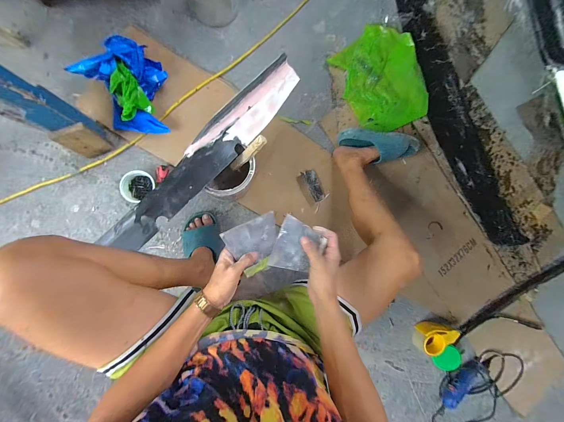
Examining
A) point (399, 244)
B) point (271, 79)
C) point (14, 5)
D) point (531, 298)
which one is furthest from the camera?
point (531, 298)

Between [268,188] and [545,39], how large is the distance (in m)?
0.74

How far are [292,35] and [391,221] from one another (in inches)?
29.47

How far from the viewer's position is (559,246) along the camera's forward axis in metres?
0.98

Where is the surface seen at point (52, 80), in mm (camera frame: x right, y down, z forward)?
(-705, -400, 744)

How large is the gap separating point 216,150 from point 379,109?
64.8cm

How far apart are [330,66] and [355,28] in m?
0.19

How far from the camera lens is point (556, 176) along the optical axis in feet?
3.33

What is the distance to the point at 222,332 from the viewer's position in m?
0.46

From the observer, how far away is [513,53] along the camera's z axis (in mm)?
952

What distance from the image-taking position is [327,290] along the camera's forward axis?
436 mm

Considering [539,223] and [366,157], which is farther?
[539,223]

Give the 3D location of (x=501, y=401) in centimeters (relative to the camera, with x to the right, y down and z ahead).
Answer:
(84.0, 73.0, 92.5)

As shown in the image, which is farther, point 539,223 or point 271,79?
point 539,223

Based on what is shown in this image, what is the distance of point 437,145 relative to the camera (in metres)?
0.93

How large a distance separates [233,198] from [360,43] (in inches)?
29.10

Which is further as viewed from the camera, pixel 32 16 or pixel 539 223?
pixel 539 223

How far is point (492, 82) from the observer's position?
1.03m

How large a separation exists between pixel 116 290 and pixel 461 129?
4.022 ft

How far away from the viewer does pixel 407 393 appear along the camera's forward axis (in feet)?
2.85

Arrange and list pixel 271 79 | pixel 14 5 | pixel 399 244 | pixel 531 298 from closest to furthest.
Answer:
pixel 399 244, pixel 271 79, pixel 14 5, pixel 531 298

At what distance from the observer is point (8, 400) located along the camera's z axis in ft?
2.28

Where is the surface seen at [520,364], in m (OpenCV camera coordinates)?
(0.937, 0.604, 0.953)
